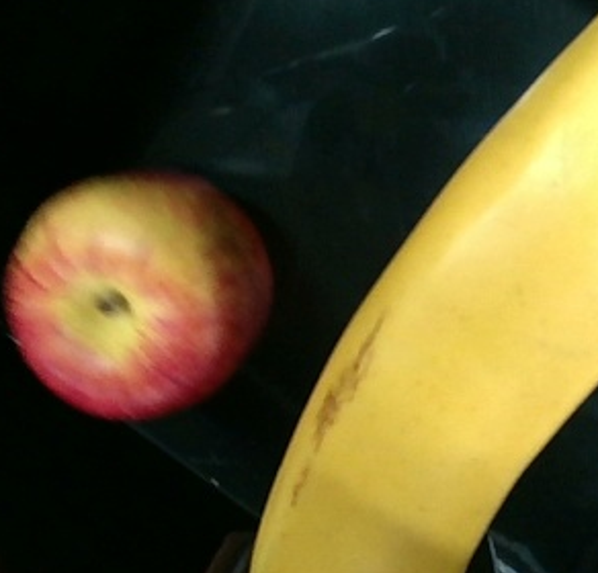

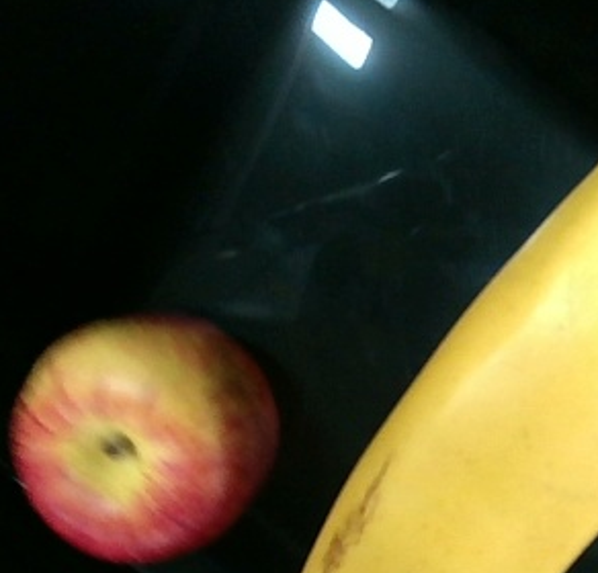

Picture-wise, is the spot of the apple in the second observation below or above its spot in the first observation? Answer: below
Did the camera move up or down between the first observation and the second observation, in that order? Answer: up
